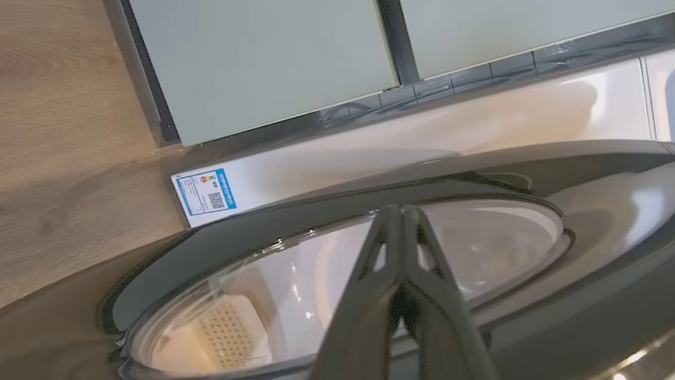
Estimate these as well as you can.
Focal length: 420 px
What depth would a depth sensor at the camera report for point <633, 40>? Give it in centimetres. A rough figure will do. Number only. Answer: 36
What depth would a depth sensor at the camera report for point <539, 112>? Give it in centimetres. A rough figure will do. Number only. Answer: 41
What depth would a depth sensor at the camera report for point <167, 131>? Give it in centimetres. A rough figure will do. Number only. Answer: 74
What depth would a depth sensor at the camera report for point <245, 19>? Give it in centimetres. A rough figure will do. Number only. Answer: 55
